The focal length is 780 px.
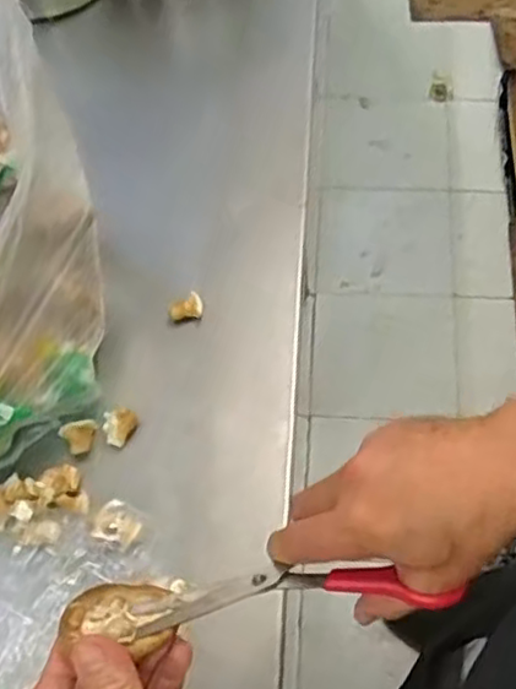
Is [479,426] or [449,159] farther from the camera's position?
[449,159]

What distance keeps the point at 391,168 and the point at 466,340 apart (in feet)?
1.492

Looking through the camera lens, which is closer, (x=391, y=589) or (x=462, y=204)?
(x=391, y=589)

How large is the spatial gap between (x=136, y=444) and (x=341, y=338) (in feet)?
3.614

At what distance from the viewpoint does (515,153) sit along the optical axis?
1.936 m

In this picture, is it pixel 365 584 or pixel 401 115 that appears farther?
pixel 401 115

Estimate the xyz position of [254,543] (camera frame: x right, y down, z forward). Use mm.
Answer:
(-2, 155, 587)

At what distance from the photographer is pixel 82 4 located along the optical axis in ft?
3.097

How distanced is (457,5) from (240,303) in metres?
1.877

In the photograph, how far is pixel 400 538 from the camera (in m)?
0.382

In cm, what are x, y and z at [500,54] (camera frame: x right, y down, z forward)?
(61.7, -71.3, 207.7)

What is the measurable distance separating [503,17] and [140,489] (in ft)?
6.577

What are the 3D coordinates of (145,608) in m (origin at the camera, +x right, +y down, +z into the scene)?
(-0.059, 0.139, 0.396)

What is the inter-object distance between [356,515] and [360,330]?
1.337 meters

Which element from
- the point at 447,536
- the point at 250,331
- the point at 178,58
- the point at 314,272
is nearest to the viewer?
the point at 447,536

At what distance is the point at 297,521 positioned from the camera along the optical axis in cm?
42.3

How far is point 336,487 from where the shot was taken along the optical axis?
412 millimetres

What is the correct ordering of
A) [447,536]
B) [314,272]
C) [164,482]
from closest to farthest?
[447,536]
[164,482]
[314,272]

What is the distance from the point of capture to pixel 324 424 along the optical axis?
63.25 inches

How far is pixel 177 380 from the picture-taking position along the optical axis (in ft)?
2.172

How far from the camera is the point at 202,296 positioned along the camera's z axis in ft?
2.287

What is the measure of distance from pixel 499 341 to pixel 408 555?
1.415 m

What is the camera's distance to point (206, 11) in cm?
97.2
